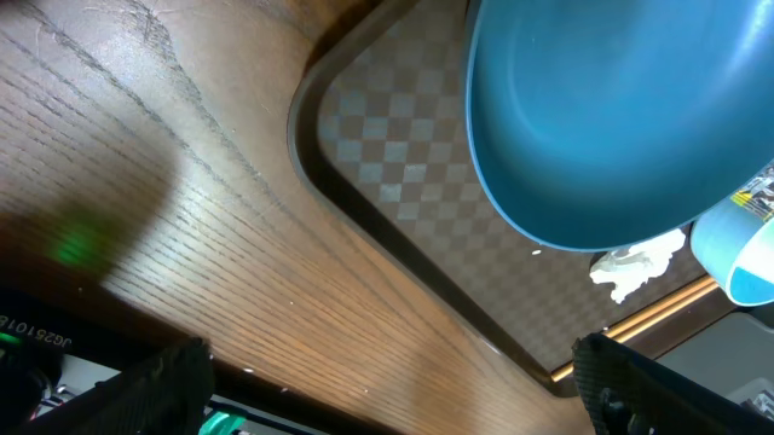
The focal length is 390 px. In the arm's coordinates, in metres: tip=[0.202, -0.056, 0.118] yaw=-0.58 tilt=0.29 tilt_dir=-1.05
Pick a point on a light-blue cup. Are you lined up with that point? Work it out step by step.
Light-blue cup: pixel (732, 237)
Where the gripper would land: (323, 148)
Error right in the image ~ 0.251 m
Error up in the image ~ -0.065 m
Image right, in the arm's axes = (cos(yaw), sin(yaw)) = (cos(-0.58), sin(-0.58)) = (0.836, -0.548)
Image up, in the arm's axes = (-sin(yaw), cos(yaw)) = (0.548, 0.836)
Move = error right * image right + error up * image up = 0.251 * (0.836, -0.548) + (-0.065) * (0.548, 0.836) = (0.174, -0.192) m
Target = tip + move = (0.202, -0.056) + (0.174, -0.192) = (0.376, -0.248) m
Length of the move = sqrt(0.174**2 + (-0.192)**2) = 0.259 m
Lined up (within 0.02 m)? 0.259 >= 0.02, so no
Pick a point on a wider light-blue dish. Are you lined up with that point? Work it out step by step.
Wider light-blue dish: pixel (619, 86)
Where the gripper would land: (323, 148)
Error right in the image ~ 0.165 m
Error up in the image ~ 0.024 m
Image right, in the arm's axes = (cos(yaw), sin(yaw)) = (cos(-0.58), sin(-0.58)) = (0.836, -0.548)
Image up, in the arm's axes = (-sin(yaw), cos(yaw)) = (0.548, 0.836)
Move = error right * image right + error up * image up = 0.165 * (0.836, -0.548) + 0.024 * (0.548, 0.836) = (0.151, -0.070) m
Target = tip + move = (0.202, -0.056) + (0.151, -0.070) = (0.353, -0.126) m
Length of the move = sqrt(0.151**2 + (-0.070)**2) = 0.166 m
Lined up (within 0.02 m)? 0.166 >= 0.02, so no
